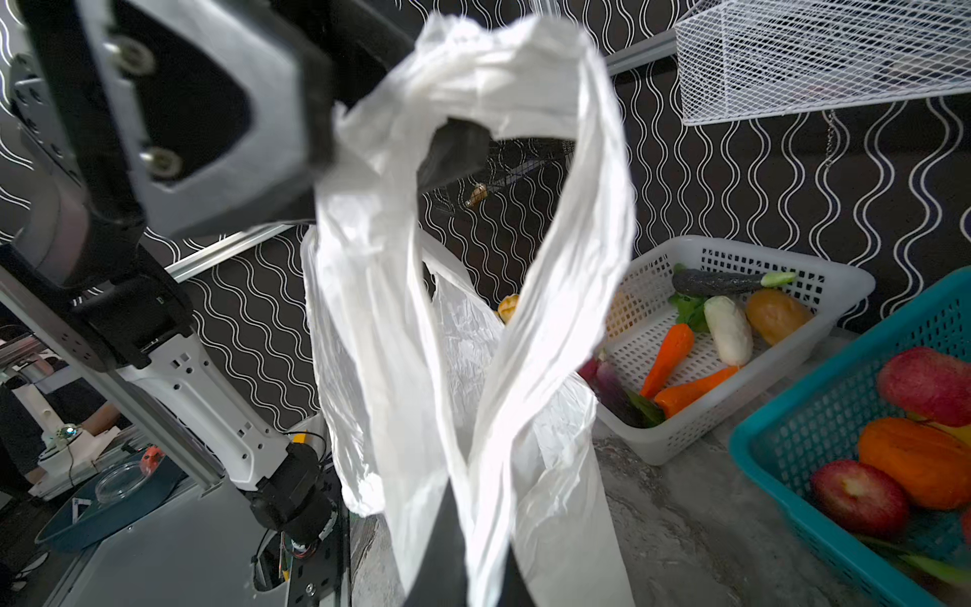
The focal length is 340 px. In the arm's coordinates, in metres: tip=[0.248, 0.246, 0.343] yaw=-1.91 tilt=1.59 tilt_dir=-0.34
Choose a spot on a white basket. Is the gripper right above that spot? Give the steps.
White basket: pixel (770, 57)
Going straight down, the gripper lands at: (464, 488)
Offset right in the picture: about 0.310 m
Offset up in the picture: about 0.303 m
Picture right, in the arm's axes = (cos(yaw), sin(yaw)) = (cos(-1.91), sin(-1.91)) = (-0.333, -0.943)
Picture up, in the arm's axes = (-sin(yaw), cos(yaw)) = (0.943, -0.333)
Move = offset right * picture right + offset up * picture up = 0.310 * (-0.333, -0.943) + 0.303 * (0.943, -0.333) = (0.182, -0.393) m
Goal = tip + move = (0.248, 0.246) + (0.182, -0.393) = (0.430, -0.147) m
Length of the move = sqrt(0.182^2 + (-0.393)^2) = 0.433 m
Lined up (within 0.02 m)? 0.433 >= 0.02, so no
